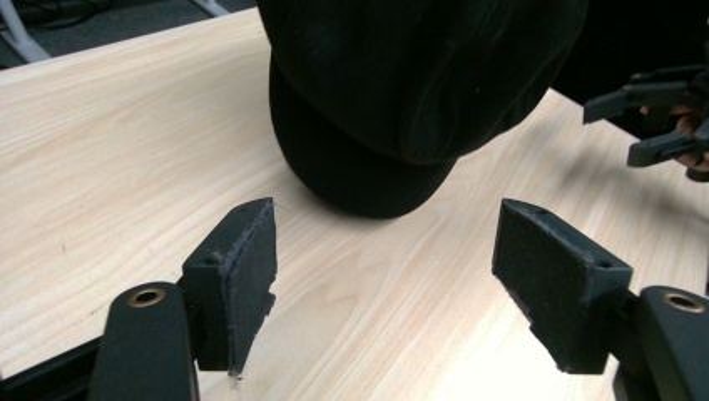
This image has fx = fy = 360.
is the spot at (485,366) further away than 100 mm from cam Yes.
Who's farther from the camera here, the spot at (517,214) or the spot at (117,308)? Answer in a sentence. Of the spot at (517,214) and the spot at (117,308), the one sitting further away is the spot at (517,214).
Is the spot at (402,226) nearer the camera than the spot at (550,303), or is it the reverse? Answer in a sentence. Out of the spot at (402,226) and the spot at (550,303), closest to the camera is the spot at (550,303).
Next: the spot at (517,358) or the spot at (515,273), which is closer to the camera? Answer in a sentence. Between the spot at (517,358) and the spot at (515,273), the one that comes first in depth is the spot at (515,273).
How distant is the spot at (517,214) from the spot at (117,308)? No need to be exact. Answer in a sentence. The 3D distance between the spot at (117,308) and the spot at (517,214) comes to 88 mm.
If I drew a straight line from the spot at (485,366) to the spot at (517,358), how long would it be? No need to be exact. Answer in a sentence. The estimated distance from the spot at (517,358) to the spot at (485,366) is 28 mm.
